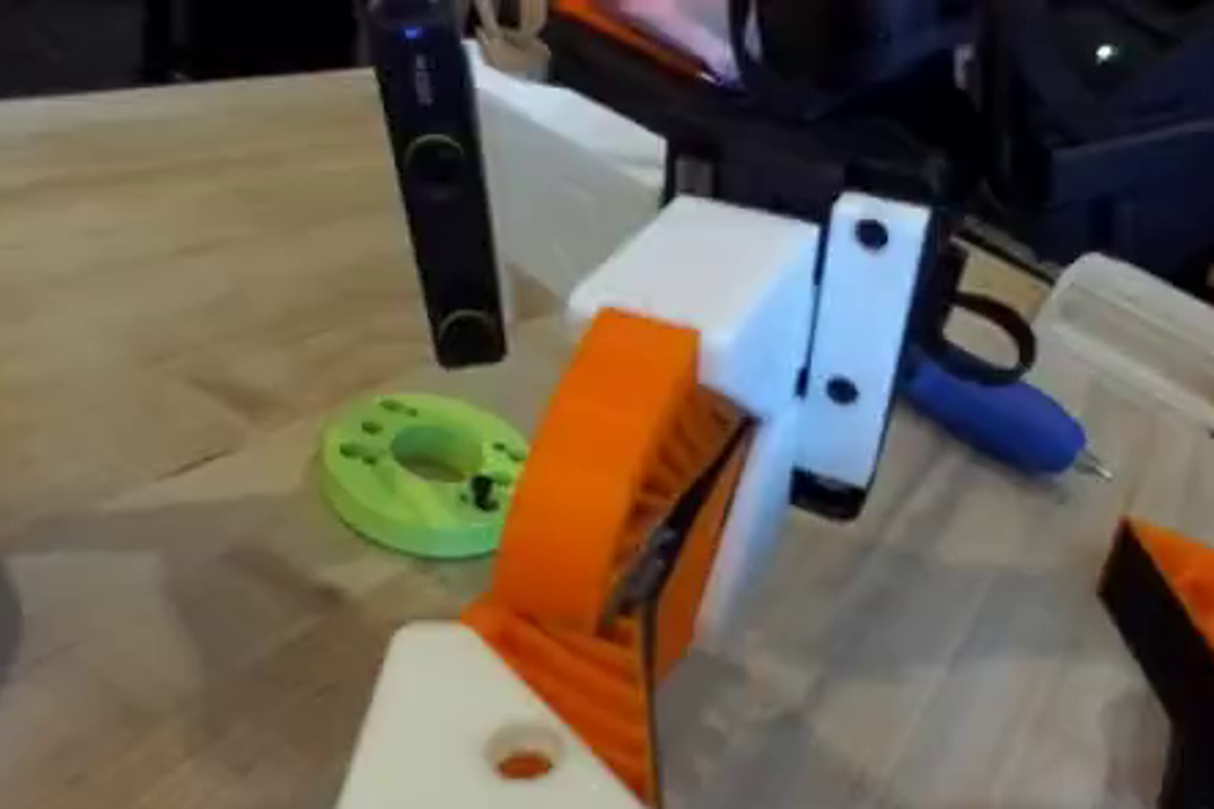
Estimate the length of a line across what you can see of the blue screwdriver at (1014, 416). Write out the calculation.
True span ≈ 4.5 cm
Edge pixels: (995, 455), (1029, 387)
Span in pixels = sqrt((1029 - 995)^2 + (455 - 387)^2) = 76 px
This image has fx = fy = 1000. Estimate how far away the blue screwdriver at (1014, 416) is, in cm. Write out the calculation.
Distance = focal length * true span / span in pixels = 1000 * 4.5 / 76 = 59.2 cm
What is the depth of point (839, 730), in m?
0.40
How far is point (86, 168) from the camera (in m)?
0.55
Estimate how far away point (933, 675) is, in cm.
43.7
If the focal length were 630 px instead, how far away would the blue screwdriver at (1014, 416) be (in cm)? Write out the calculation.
Distance = focal length * true span / span in pixels = 630 * 4.5 / 76 = 37.3 cm
